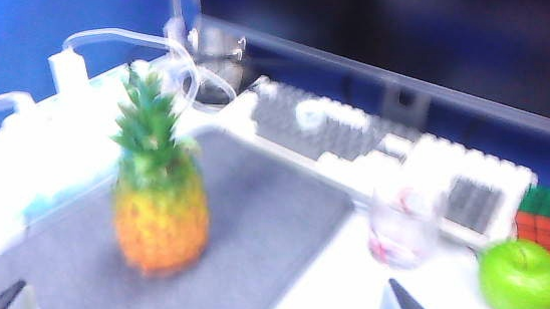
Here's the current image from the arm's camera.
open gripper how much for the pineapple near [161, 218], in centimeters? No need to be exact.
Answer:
I'd put it at 8 centimeters.
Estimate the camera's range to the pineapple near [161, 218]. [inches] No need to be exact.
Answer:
Its depth is about 18 inches.
